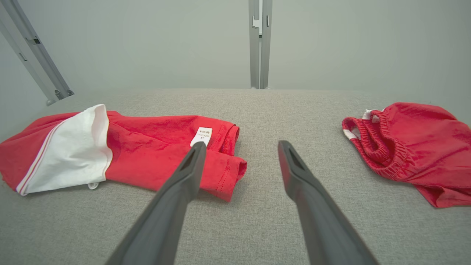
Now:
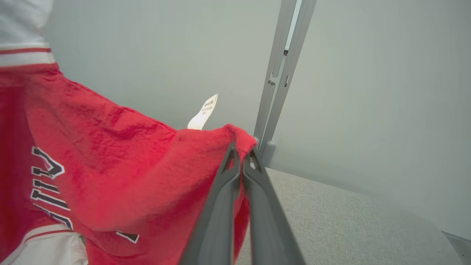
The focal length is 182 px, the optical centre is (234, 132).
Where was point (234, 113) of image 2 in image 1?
[229, 67]
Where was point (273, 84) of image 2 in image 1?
[257, 27]
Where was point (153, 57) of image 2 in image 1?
[149, 33]
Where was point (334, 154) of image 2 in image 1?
[326, 82]
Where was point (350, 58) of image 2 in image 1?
out of view
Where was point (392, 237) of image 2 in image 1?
[382, 100]
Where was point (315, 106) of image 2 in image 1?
[298, 38]
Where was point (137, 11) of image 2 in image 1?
out of view
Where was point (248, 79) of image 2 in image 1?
[235, 29]
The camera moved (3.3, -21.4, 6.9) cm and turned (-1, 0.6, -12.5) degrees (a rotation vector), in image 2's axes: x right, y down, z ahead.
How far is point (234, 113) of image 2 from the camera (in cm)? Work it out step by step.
Match in image 1: (229, 67)
Lens distortion: small
Corrected for the turn = (229, 67) rotated by (1, -0.6, 12.5) degrees = (242, 64)
Disparity in y = 64 - 113 = -49 px
Pixels from centre = 64 - 132 = -68 px
Depth = (focal length * move down - pixels from centre * move ahead) / disparity = (182 * (-21.4) - (-68) * 6.9) / (-49) = (-3894.8 - (-469.2)) / (-49) = -3425.6 / (-49) = 69.9 cm
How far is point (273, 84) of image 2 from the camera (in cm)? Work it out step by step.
Match in image 1: (257, 27)
Lens distortion: small
Corrected for the turn = (257, 27) rotated by (1, -0.6, 12.5) degrees = (278, 30)
Disparity in y = 30 - 84 = -54 px
Pixels from centre = 30 - 132 = -102 px
Depth = (focal length * move down - pixels from centre * move ahead) / disparity = (182 * (-21.4) - (-102) * 6.9) / (-54) = (-3894.8 - (-703.8)) / (-54) = -3191 / (-54) = 59.1 cm
